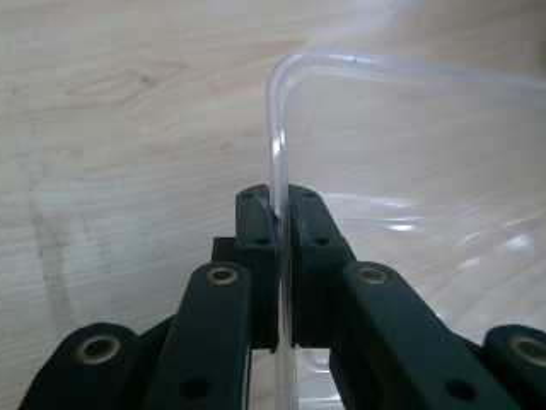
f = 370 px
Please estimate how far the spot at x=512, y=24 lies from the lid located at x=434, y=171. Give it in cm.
13.8 cm
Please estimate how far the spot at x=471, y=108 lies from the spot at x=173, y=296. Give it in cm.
19.0 cm
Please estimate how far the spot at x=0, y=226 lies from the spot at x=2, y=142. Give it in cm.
4.2 cm
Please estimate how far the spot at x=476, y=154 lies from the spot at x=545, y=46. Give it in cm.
10.7 cm
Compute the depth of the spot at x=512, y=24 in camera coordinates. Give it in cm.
25.4 cm
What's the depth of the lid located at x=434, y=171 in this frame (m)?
0.194 m
